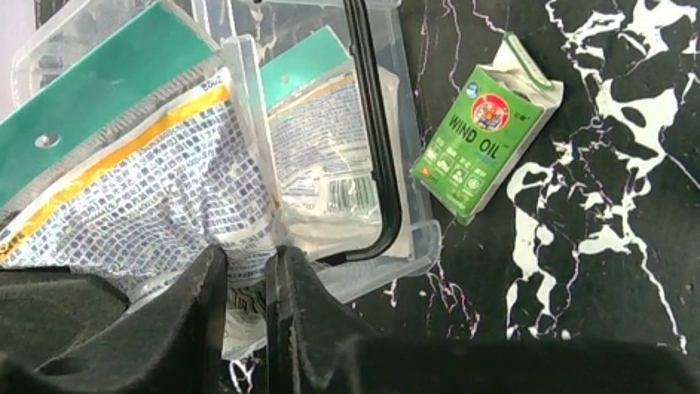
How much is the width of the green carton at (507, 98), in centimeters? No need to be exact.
I'd estimate 3 cm.
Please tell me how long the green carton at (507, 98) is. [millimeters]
It measures roughly 68 mm.
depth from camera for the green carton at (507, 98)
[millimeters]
Maybe 225 mm.
